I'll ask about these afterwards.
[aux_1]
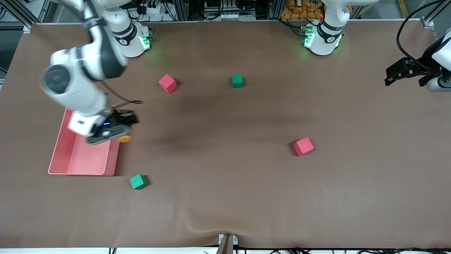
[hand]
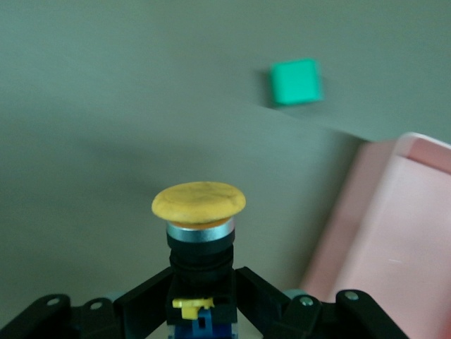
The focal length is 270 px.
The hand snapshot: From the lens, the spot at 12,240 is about 16 in away.
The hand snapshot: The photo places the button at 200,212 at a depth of 4 in.
